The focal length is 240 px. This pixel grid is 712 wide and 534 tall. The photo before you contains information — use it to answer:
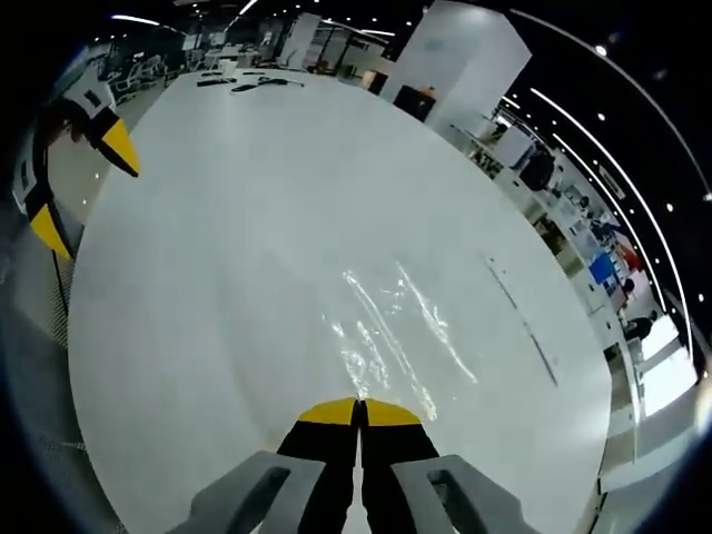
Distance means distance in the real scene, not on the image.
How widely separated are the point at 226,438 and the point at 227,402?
1.10 inches

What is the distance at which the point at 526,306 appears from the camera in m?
0.364

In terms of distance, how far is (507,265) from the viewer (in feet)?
1.357

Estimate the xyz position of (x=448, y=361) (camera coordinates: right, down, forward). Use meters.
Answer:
(0.098, 0.080, 0.228)

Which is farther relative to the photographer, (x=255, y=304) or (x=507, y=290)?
(x=507, y=290)

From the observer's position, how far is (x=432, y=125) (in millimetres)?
1683

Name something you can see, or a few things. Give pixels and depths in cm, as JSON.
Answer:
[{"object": "bag", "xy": [395, 333], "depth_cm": 22.2}, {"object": "thin long strip", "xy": [542, 356], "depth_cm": 30.8}]

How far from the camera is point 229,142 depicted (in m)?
0.297

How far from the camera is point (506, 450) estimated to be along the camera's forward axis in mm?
188

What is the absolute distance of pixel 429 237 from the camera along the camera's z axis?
1.112 feet

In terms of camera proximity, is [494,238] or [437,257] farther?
[494,238]

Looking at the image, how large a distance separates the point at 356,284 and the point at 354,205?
0.131 metres

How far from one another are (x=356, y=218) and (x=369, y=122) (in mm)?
509

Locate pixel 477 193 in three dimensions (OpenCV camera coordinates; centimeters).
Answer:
(35.8, -27.5, 59.2)

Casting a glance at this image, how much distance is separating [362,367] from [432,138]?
0.947 m

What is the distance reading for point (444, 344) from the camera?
23.8 cm

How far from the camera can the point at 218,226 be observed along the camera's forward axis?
209 mm

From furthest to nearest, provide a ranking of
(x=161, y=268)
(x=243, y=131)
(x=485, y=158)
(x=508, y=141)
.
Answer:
(x=485, y=158) → (x=508, y=141) → (x=243, y=131) → (x=161, y=268)
